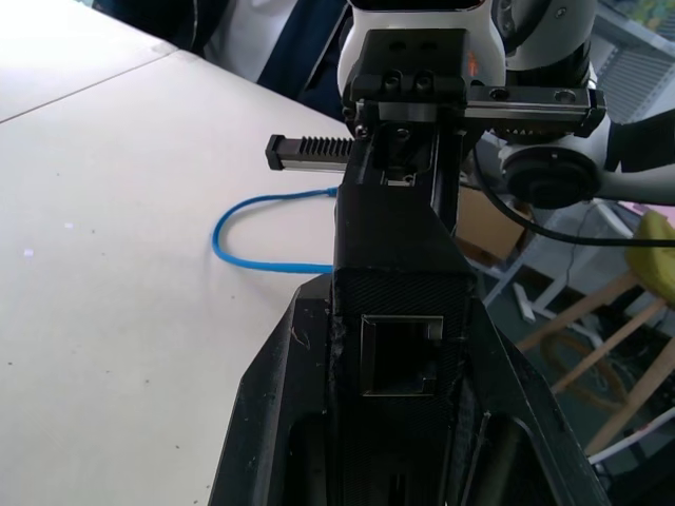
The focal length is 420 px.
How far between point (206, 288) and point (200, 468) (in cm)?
12.5

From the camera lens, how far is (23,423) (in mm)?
180

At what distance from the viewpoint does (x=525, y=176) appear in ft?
0.89

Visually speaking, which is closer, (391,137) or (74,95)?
(391,137)

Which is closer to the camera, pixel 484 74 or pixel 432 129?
pixel 432 129

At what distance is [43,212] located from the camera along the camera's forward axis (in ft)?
0.93

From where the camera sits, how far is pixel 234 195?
1.289 feet

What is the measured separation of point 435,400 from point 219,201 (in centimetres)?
33.7

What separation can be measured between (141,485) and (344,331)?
164mm

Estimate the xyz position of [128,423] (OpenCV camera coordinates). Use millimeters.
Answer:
(-99, 80, 196)

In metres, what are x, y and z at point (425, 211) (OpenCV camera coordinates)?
(0.019, -0.009, 0.088)

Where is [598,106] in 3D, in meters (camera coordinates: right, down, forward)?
(0.092, -0.052, 0.145)

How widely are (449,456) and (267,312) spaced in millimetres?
230

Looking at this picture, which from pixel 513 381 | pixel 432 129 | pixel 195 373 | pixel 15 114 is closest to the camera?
pixel 513 381

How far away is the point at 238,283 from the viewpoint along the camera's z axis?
0.994 feet

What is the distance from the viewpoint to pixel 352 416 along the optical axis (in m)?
0.07

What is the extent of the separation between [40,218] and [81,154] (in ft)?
0.32

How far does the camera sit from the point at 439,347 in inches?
2.69

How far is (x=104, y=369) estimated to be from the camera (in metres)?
0.21

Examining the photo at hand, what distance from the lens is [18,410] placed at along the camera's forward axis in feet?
0.60

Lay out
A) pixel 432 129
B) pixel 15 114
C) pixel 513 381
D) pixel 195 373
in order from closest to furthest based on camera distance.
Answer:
1. pixel 513 381
2. pixel 432 129
3. pixel 195 373
4. pixel 15 114

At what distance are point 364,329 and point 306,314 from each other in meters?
0.01

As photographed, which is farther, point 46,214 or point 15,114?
point 15,114
